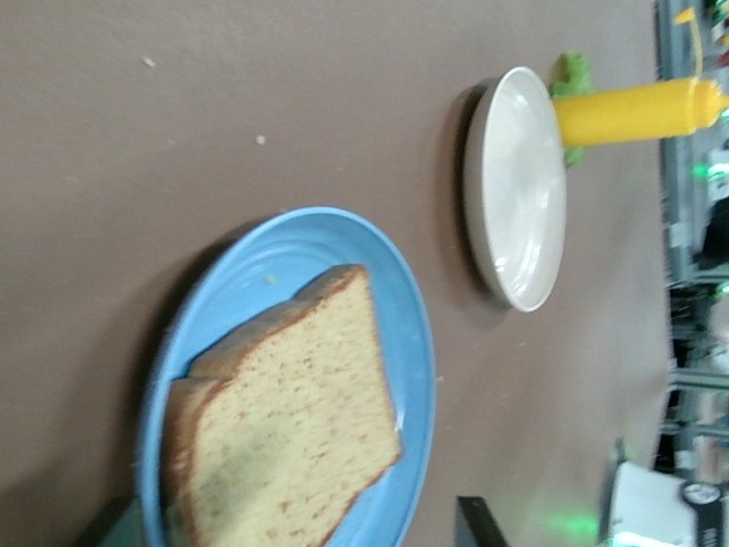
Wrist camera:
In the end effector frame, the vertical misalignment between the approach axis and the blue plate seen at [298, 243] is 7.6 centimetres up.
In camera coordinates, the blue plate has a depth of 27.0 centimetres.
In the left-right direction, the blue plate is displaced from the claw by 0.7 centimetres to the left.
